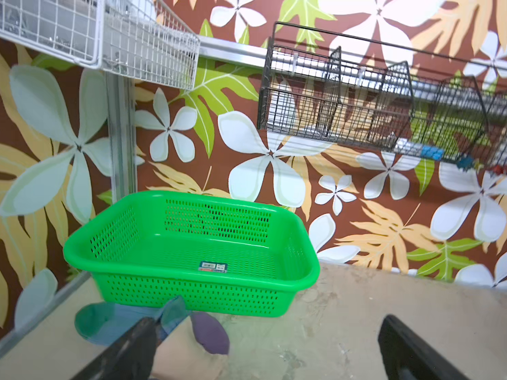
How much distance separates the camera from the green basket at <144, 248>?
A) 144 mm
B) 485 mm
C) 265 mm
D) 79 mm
B

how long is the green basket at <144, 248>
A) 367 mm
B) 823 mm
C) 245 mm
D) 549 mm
A

